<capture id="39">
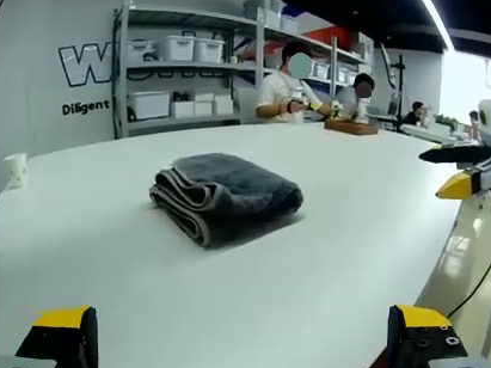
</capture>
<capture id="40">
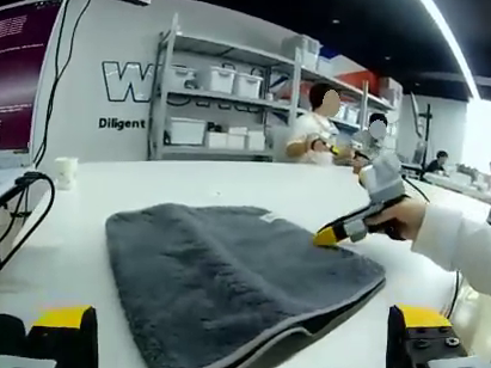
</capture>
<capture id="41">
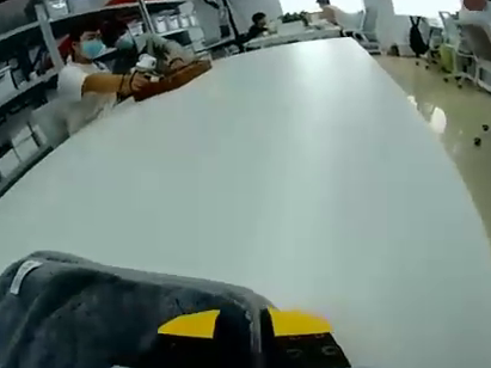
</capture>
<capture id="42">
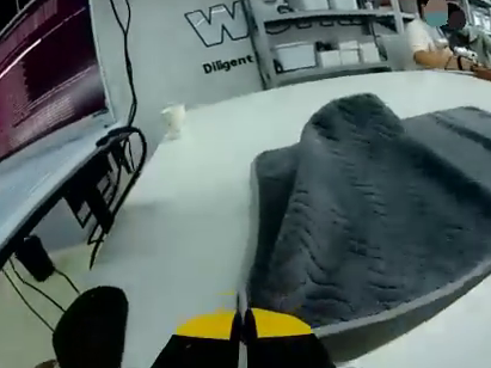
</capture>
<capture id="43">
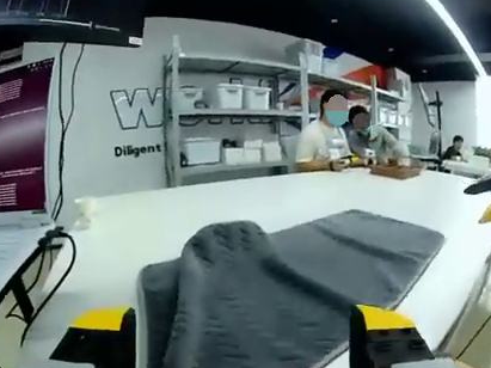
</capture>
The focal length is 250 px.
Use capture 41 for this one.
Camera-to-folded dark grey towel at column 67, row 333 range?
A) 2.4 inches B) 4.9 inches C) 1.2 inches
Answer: B
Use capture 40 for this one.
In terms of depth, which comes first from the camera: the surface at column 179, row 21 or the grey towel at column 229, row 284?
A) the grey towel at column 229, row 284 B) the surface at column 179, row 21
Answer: A
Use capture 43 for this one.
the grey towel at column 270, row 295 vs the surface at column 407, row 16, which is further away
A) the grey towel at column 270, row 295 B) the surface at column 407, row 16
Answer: B
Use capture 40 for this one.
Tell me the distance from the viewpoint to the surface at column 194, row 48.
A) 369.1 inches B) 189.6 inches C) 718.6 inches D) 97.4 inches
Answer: D
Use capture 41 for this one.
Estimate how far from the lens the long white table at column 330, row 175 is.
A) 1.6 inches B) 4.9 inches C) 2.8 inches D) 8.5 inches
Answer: D
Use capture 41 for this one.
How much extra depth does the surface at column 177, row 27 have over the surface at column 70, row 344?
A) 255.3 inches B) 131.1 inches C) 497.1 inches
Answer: B
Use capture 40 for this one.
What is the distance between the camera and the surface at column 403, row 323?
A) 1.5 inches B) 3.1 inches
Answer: B
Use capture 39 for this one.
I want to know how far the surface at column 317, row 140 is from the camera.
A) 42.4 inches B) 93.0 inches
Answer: A
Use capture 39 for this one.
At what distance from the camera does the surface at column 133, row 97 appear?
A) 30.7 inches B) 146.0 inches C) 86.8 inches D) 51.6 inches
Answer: C
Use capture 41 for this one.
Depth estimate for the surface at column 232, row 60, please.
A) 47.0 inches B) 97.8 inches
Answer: A
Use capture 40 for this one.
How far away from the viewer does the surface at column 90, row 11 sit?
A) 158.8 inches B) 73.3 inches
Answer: B
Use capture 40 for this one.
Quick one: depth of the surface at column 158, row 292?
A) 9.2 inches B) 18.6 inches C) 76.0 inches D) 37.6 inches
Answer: A
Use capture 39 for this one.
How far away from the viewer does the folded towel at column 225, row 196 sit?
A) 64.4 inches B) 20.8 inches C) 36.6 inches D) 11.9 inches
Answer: D
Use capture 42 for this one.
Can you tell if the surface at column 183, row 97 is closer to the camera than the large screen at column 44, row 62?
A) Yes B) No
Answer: B
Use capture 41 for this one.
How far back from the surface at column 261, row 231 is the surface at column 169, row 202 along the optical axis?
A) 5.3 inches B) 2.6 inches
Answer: B
